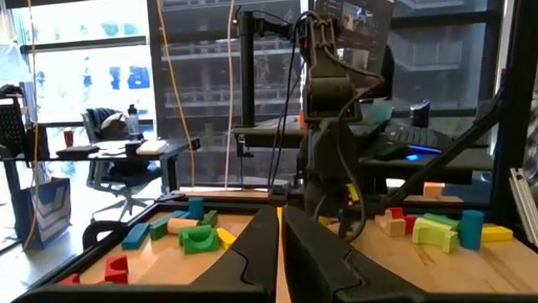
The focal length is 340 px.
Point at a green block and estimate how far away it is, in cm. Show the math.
Position in the image: (198, 238)
Opposite edges: (181, 241), (217, 237)
Apparent span = √((217 - 181)² + (241 - 237)²) = 36 px
True span ≈ 6.3 cm
Depth = focal length × true span / apparent span = 340 × 6.3 / 36 = 59.5 cm
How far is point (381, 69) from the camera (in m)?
1.37
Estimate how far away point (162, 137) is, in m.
3.62
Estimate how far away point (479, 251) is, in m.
0.55
